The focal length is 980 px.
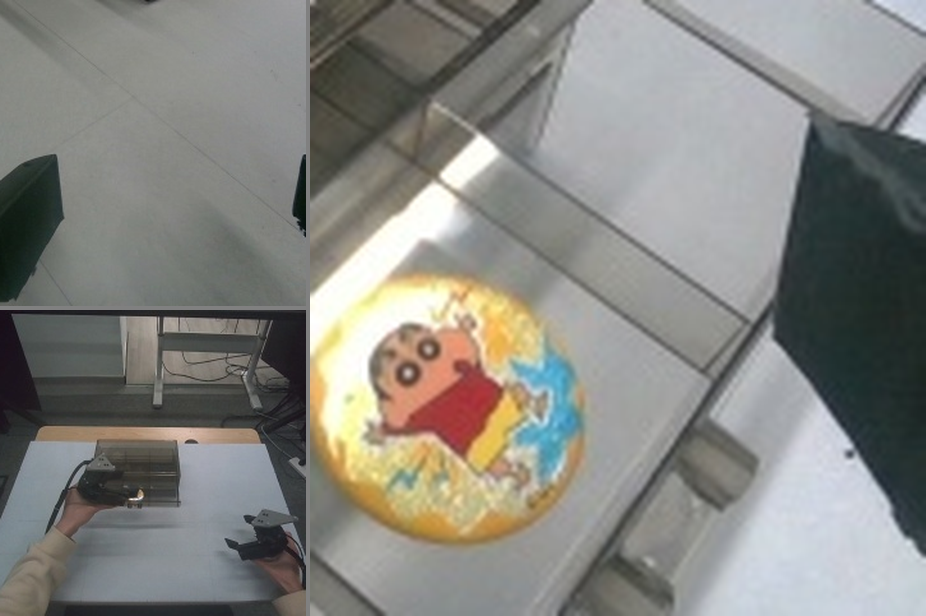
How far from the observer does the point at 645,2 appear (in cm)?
22.8

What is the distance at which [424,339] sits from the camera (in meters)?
0.152

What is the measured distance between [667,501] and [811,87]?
0.109 metres

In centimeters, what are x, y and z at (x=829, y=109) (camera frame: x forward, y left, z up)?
(21.8, -4.3, 4.2)

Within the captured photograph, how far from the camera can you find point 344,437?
0.140 m

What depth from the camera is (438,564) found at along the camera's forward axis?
0.690 feet

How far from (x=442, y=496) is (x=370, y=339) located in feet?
0.089

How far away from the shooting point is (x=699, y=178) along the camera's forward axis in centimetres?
27.3

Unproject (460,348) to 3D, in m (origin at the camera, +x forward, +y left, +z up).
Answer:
(0.153, 0.025, -0.006)

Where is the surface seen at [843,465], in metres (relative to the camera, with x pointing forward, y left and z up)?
(0.255, -0.052, -0.038)

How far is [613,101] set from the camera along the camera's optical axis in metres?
0.261

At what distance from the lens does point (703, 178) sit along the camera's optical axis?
10.75 inches

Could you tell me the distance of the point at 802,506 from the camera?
0.245m

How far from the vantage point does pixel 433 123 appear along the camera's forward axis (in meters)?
0.179

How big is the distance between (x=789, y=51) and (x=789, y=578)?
0.116 meters
